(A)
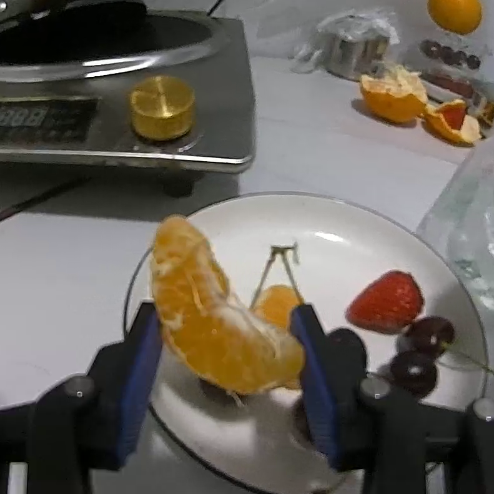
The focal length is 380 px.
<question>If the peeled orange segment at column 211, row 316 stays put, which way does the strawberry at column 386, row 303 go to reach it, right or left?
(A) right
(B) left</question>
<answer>B</answer>
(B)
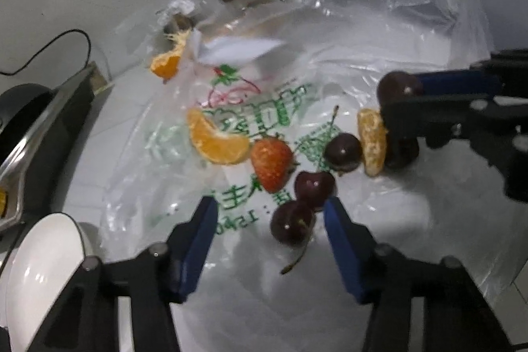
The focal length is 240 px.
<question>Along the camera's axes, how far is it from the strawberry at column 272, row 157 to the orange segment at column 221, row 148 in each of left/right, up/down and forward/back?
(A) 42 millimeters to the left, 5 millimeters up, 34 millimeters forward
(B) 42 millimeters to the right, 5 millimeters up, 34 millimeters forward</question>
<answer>A</answer>
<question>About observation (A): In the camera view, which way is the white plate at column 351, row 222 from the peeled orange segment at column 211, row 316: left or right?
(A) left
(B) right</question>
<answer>B</answer>
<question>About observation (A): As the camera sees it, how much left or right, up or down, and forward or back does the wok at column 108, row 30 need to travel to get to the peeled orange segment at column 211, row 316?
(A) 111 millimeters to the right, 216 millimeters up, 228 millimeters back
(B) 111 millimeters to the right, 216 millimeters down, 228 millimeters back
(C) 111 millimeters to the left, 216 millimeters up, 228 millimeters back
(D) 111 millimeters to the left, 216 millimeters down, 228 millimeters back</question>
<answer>B</answer>
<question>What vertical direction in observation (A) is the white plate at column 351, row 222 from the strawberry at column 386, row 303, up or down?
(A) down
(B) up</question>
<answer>B</answer>
